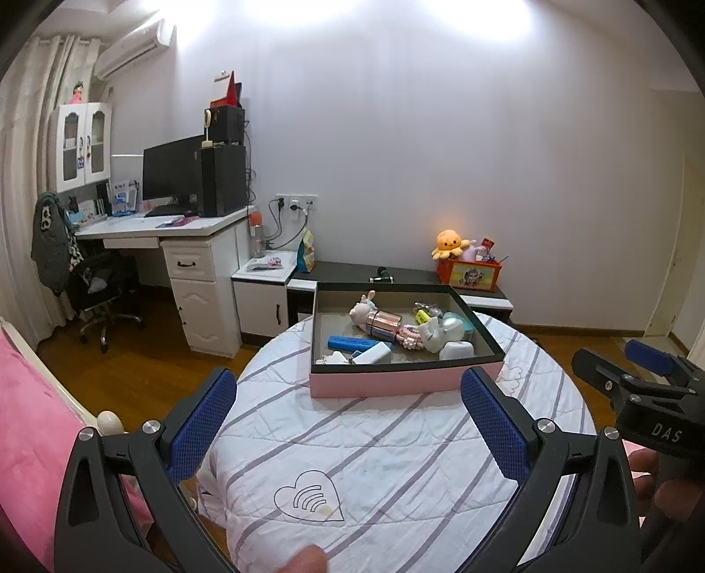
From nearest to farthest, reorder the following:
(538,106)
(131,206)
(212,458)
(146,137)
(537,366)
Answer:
(212,458) → (537,366) → (538,106) → (146,137) → (131,206)

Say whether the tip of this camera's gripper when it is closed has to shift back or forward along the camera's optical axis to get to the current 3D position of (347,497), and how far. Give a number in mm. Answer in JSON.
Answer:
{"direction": "forward", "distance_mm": 81}

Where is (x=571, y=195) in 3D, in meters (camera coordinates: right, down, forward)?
(1.463, -0.612, 1.229)

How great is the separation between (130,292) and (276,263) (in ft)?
3.51

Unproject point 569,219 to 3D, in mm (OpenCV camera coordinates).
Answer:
(1480, -466, 1297)

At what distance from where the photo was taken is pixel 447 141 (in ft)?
4.08

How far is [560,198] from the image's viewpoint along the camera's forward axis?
4.124ft

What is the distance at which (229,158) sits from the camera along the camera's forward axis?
3.803ft

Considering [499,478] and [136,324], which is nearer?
[499,478]

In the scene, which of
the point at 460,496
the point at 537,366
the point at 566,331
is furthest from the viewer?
the point at 566,331

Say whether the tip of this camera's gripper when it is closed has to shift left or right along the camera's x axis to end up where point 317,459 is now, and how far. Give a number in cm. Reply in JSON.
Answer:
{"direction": "left", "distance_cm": 3.1}

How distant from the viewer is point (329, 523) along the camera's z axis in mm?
183

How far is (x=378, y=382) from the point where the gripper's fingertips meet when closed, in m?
0.22

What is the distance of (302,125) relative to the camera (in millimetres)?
1284

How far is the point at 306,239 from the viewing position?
54.97 inches

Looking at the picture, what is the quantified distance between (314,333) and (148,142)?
79.34 inches

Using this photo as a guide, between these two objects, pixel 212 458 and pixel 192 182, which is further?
pixel 192 182

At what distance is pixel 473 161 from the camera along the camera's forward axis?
4.162 ft

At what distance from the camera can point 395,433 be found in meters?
0.29

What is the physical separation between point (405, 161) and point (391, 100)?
36.1 centimetres

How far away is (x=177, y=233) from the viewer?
104.8 centimetres

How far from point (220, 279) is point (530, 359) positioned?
1240 millimetres

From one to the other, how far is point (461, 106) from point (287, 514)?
169.6 cm

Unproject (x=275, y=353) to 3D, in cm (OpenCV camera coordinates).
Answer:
(-11.1, 9.9, 40.8)

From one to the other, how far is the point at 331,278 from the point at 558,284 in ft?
5.18

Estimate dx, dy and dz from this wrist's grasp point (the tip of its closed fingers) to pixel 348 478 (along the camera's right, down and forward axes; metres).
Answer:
(0.003, 0.160, 0.102)
